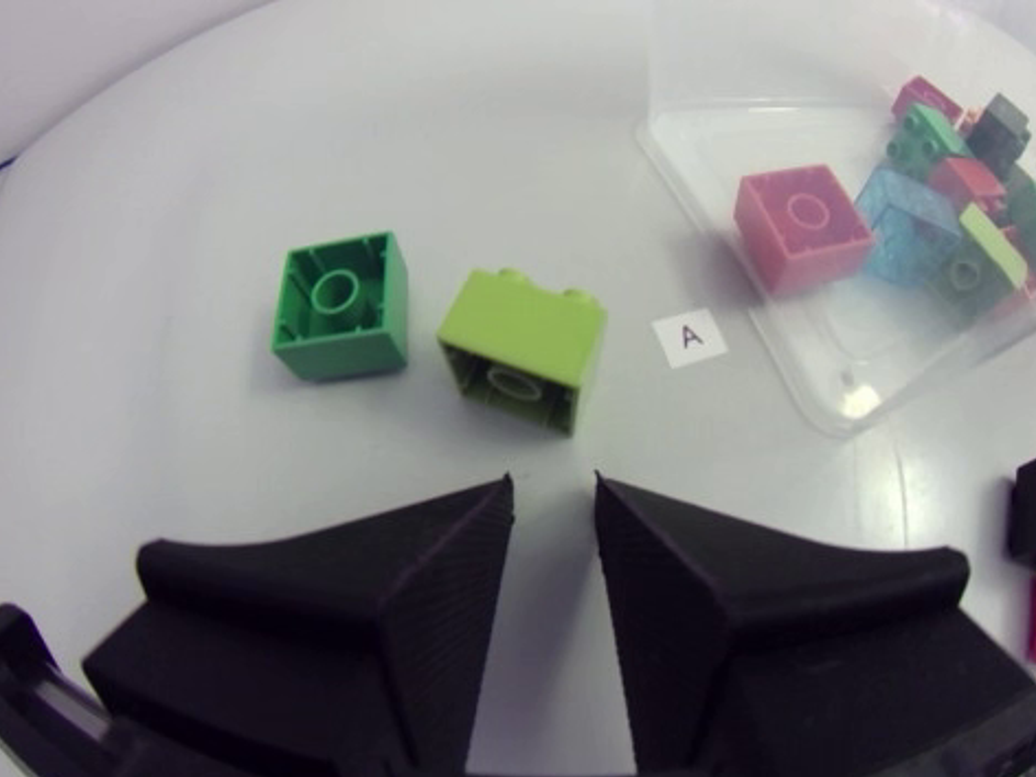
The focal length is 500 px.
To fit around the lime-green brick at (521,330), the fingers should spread 0.032 m.
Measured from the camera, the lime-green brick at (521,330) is 0.101 m away.
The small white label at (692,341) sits 0.135 m from the camera.
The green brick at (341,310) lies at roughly 0.116 m from the camera.
